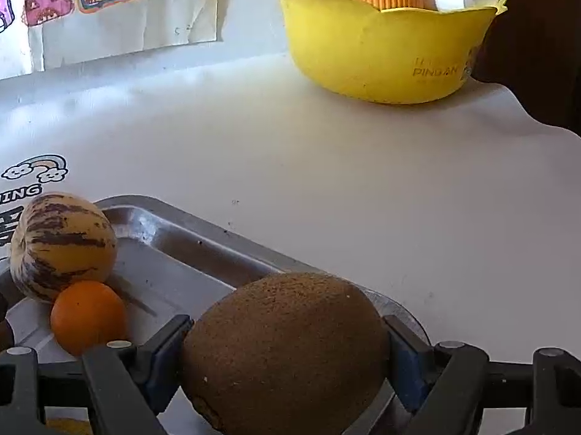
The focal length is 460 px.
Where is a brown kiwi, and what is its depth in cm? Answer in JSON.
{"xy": [282, 365], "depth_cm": 10.3}
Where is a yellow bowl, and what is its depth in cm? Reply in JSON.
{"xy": [398, 56], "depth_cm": 31.4}
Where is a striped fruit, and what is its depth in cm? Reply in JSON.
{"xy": [64, 241], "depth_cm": 17.6}
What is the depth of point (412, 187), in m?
0.28
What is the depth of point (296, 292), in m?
0.12
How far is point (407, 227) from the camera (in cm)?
24.9
